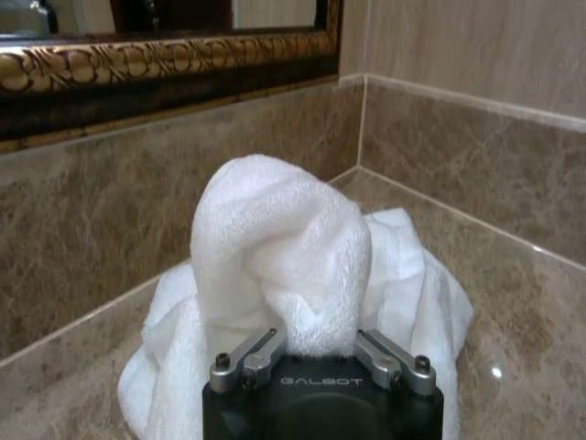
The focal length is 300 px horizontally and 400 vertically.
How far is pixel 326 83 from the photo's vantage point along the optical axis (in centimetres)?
43.1

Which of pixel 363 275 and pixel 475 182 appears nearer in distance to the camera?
pixel 363 275

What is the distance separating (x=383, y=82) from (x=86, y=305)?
1.478 ft

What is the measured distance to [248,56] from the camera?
1.022ft

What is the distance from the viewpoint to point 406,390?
0.404 ft

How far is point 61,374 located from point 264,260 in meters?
0.20

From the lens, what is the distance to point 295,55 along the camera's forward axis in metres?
0.36

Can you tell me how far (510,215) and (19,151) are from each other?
0.52 m

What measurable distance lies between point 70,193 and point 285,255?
0.634 ft

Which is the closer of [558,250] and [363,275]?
[363,275]

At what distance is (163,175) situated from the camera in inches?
11.52

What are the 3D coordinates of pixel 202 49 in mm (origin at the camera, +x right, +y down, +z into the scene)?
(-86, -120, 277)

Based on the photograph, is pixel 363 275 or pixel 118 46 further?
pixel 118 46

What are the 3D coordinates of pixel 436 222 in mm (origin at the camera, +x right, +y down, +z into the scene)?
(199, 0, 419)

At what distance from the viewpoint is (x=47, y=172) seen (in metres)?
0.23

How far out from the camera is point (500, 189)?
15.45 inches

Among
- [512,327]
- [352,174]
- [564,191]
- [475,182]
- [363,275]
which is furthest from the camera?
[352,174]

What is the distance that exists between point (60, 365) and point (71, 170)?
0.12m

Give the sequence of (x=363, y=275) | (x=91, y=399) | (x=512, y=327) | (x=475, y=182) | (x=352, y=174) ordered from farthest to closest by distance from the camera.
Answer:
(x=352, y=174) → (x=475, y=182) → (x=512, y=327) → (x=91, y=399) → (x=363, y=275)

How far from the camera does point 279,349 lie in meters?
0.15

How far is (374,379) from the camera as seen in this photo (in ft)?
0.42

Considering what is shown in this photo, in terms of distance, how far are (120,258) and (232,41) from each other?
0.626 feet

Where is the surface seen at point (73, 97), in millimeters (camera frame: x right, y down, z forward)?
(-166, -70, 222)
